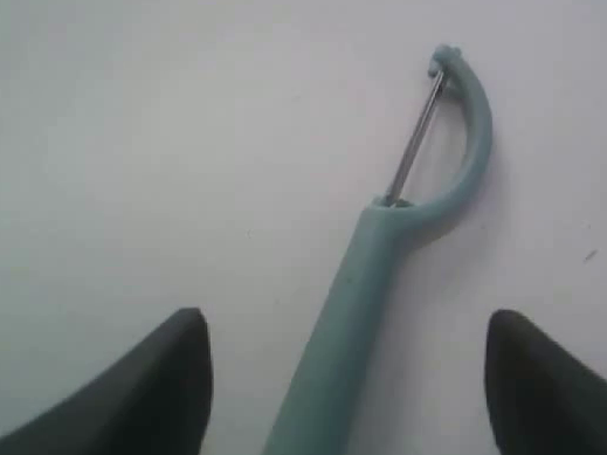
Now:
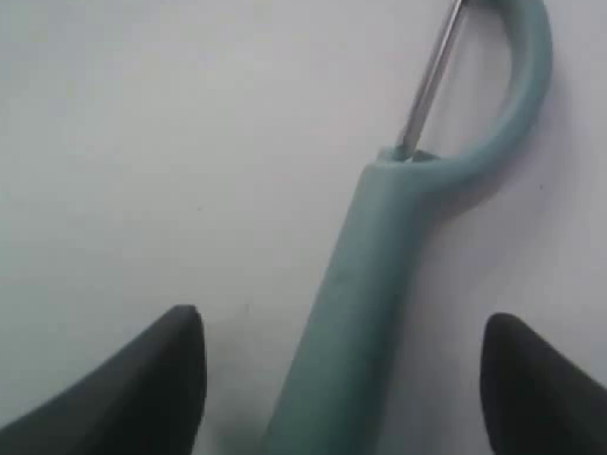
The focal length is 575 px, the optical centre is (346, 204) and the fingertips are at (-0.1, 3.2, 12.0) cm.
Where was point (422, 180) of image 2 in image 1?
[402, 221]
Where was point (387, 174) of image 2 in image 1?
[378, 216]
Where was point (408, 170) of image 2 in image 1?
[393, 213]
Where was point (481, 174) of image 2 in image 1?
[442, 218]
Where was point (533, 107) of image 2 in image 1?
[480, 172]
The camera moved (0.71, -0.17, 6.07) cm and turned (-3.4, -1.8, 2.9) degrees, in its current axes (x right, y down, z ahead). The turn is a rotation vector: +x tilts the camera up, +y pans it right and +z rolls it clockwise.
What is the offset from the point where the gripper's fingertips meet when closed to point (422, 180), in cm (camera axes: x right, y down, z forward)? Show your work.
In image 1: (402, 221)
Lens distortion: small
Corrected for the turn = (402, 221) rotated by (3.4, 1.8, -2.9) degrees = (420, 184)
Parallax in y = 184 - 180 = 4 px, too small to triangulate
Estimated depth ≈ 13.1 cm
Right of the camera = (x - centre x) * depth / focal length = (422 - 346) * 13.1 / 575 = 1.7 cm
Down from the camera = (y - centre y) * depth / focal length = (180 - 204) * 13.1 / 575 = -0.5 cm
Offset = (right, down, depth) - fingertips = (1.7, -0.5, 13.1) - (-0.1, 3.2, 12.0) = (1.8, -3.7, 1.1) cm
Between the fingers? no
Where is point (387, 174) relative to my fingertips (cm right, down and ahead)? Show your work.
In image 1: (378, 216)
Lens distortion: small
Corrected for the turn = (378, 216) rotated by (3.4, 1.8, -2.9) degrees = (396, 180)
Parallax in x = 396 - 387 = 9 px, too small to triangulate
Estimated depth ≈ 13.1 cm
Right of the camera = (x - centre x) * depth / focal length = (387 - 346) * 13.1 / 575 = 0.9 cm
Down from the camera = (y - centre y) * depth / focal length = (174 - 204) * 13.1 / 575 = -0.7 cm
Offset = (right, down, depth) - fingertips = (0.9, -0.7, 13.1) - (-0.1, 3.2, 12.0) = (1.0, -3.9, 1.1) cm
Between the fingers? no
